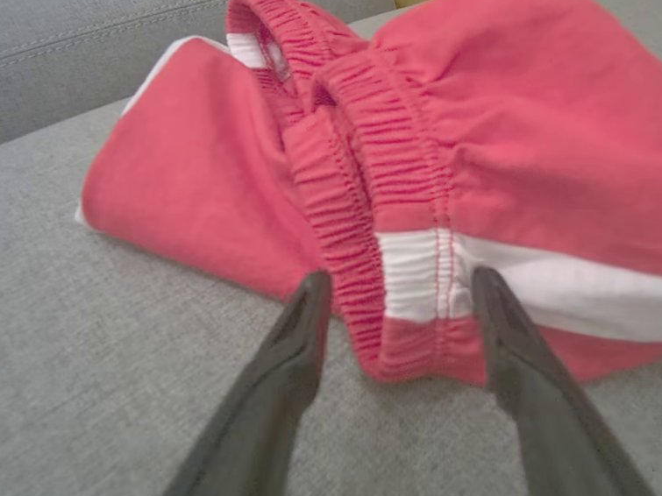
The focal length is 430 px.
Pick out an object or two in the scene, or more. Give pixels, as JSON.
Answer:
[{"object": "elastic waistband", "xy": [364, 199]}]

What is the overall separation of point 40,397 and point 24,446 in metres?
0.012

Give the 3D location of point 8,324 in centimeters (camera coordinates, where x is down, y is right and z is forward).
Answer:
(2.2, -9.0, 13.3)

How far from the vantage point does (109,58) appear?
364mm

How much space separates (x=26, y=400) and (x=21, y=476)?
0.062 feet

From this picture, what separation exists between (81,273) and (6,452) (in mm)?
52

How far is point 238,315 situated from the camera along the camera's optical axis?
129mm

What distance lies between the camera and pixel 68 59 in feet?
1.151

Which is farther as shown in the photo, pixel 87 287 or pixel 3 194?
pixel 3 194

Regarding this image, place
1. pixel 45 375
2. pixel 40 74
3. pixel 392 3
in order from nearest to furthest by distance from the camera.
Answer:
pixel 45 375
pixel 40 74
pixel 392 3

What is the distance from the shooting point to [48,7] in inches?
13.68

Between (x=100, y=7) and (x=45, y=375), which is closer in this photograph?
(x=45, y=375)

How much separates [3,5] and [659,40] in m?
0.472

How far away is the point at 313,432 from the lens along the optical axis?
4.24 inches

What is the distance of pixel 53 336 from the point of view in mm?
129

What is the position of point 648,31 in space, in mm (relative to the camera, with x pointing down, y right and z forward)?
(-153, 221, 264)

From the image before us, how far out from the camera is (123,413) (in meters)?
0.114

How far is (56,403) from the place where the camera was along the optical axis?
0.117m
